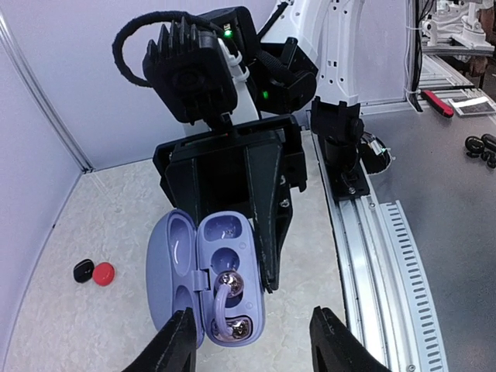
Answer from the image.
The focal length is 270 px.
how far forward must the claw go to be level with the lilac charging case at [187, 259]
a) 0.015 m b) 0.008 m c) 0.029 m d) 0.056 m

c

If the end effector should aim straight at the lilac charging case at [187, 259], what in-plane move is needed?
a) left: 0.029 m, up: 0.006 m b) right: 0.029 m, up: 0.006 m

a

